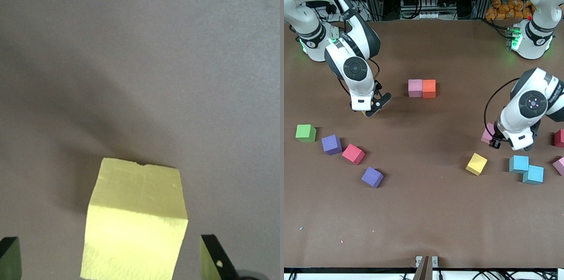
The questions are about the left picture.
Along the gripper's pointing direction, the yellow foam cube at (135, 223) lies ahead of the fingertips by 2 cm.
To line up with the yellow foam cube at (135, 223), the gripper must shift right.
